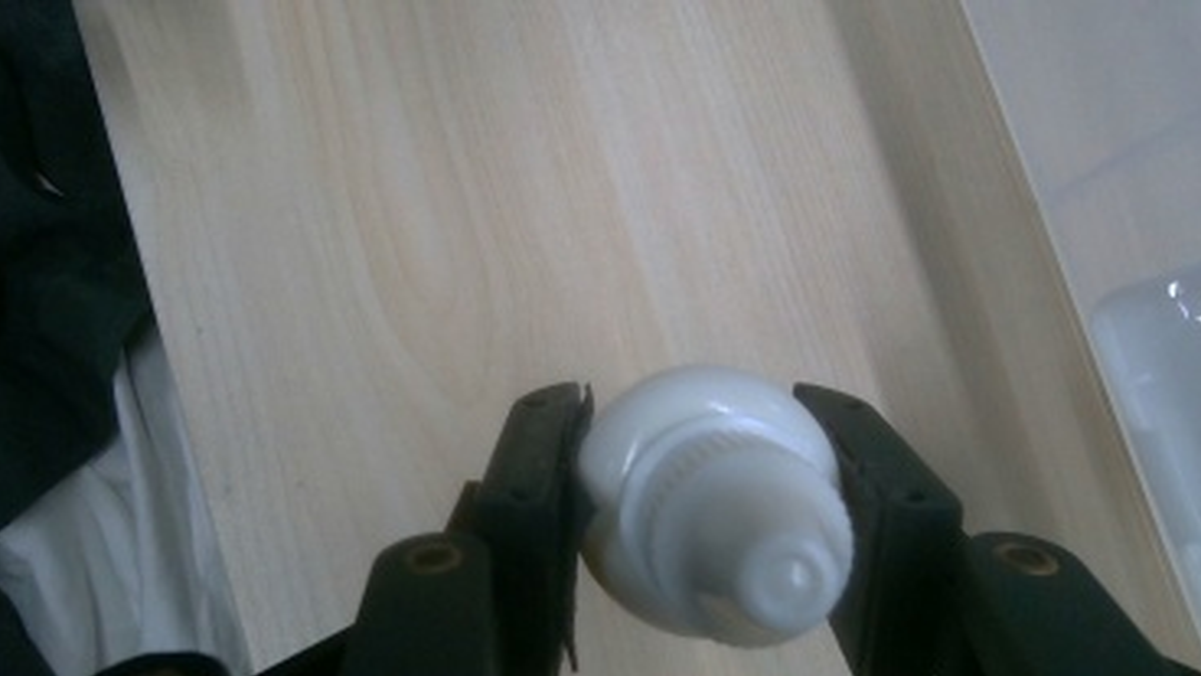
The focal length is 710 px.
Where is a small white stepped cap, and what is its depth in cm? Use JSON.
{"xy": [719, 533], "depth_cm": 7.1}
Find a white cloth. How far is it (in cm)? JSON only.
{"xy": [109, 569], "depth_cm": 22.3}
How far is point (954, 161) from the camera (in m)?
0.18
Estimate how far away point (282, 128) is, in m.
0.17
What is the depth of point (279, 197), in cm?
16.5
